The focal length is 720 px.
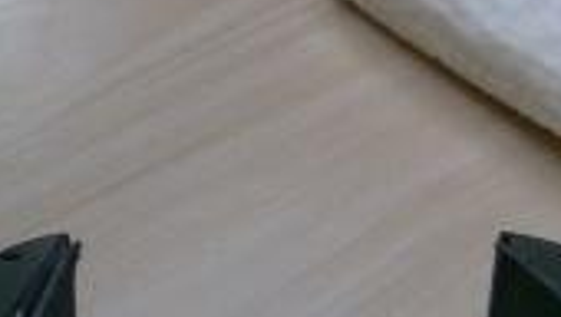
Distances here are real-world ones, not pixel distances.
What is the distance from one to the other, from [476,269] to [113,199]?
0.097 m

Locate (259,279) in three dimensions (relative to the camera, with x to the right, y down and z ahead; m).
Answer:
(-0.006, 0.030, 0.176)

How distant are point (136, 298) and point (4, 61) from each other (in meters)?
0.085

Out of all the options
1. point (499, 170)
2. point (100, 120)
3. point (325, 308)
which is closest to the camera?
point (325, 308)

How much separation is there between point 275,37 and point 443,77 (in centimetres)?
5.5

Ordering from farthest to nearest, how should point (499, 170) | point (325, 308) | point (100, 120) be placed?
point (499, 170)
point (100, 120)
point (325, 308)

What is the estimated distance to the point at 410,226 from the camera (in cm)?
19.7

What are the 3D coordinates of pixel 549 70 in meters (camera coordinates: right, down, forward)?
(0.076, -0.024, 0.217)

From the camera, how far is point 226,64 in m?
0.222

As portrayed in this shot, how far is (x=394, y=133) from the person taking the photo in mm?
217

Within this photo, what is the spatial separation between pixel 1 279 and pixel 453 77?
0.183m

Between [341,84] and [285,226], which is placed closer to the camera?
[285,226]

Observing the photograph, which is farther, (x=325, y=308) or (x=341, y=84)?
(x=341, y=84)

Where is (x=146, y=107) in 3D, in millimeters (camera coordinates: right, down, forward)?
(-38, -14, 204)

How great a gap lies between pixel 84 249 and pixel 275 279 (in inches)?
1.88

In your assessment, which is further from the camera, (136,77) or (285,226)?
(136,77)

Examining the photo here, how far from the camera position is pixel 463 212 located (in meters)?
0.204

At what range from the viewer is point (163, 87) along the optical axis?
0.210 m

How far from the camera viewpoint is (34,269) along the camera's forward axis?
0.283ft

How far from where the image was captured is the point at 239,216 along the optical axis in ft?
0.613

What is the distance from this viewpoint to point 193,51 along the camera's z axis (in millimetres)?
222

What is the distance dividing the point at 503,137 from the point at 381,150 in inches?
1.63

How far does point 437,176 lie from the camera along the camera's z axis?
210mm
